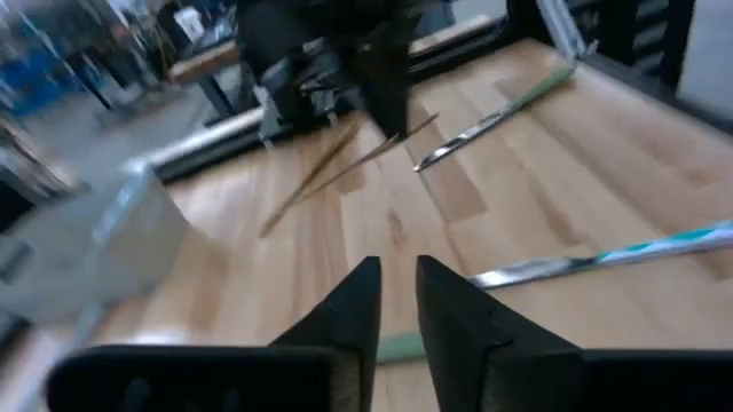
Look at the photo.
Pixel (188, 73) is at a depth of 151 cm.
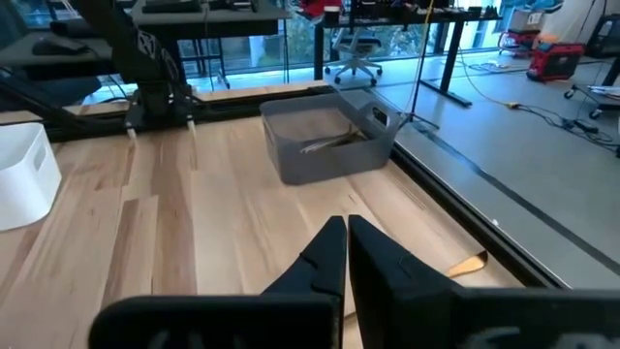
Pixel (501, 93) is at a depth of 327 cm.
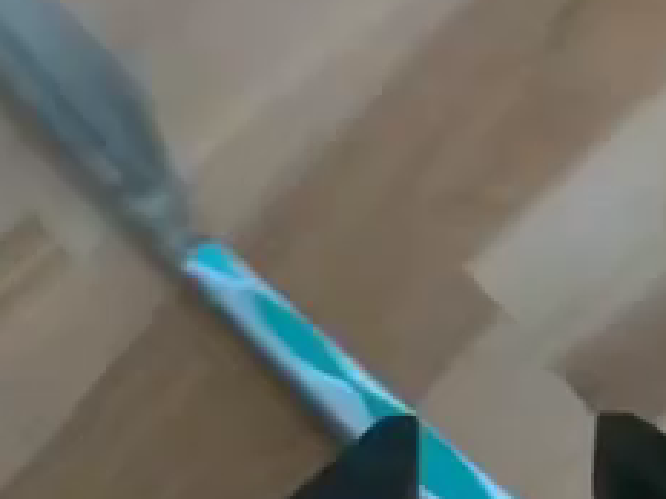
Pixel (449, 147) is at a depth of 17 cm.
